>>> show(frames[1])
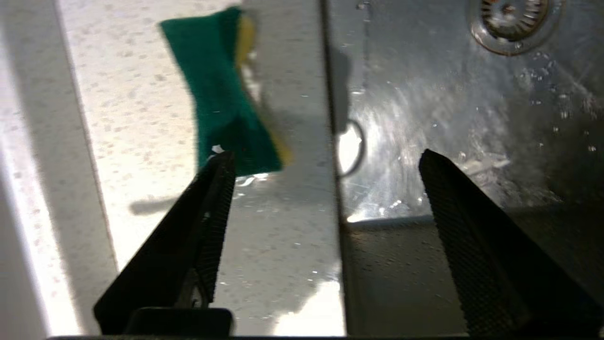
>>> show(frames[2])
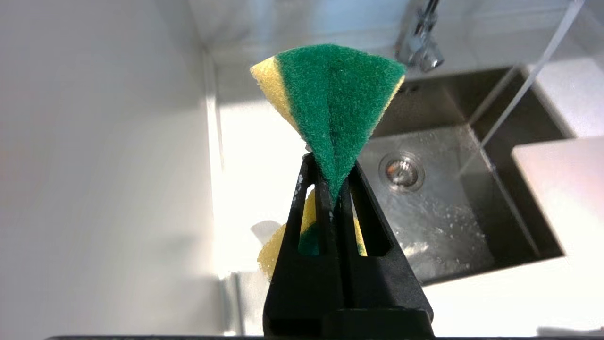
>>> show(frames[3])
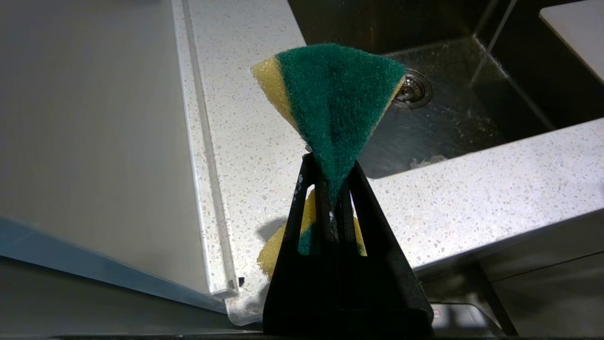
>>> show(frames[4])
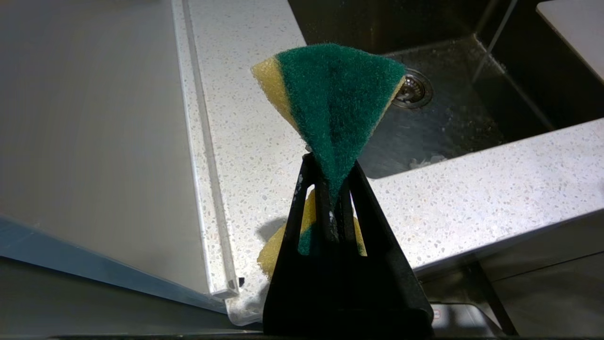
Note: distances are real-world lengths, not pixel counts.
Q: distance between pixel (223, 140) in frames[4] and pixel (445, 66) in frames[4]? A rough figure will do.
583 mm
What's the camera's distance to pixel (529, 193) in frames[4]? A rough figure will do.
305 mm
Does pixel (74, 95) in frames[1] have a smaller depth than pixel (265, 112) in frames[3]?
Yes
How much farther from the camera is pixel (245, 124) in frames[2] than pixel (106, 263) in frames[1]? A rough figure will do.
352 mm
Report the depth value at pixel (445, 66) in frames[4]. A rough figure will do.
688 mm
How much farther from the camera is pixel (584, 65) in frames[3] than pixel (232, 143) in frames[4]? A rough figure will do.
96 mm
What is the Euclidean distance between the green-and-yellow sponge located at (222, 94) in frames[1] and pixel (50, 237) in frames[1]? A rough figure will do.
125 mm
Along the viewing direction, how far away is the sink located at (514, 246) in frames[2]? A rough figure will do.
667 mm
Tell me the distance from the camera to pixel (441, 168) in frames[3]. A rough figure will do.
317 mm
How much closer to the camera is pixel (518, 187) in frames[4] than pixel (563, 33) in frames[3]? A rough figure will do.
107 mm
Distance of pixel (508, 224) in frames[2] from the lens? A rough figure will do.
692 mm
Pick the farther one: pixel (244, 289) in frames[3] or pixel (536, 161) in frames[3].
Pixel (536, 161) in frames[3]
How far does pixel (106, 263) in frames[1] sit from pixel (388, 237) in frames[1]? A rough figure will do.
295 mm
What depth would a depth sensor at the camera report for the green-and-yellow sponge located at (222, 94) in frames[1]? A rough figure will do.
172 mm
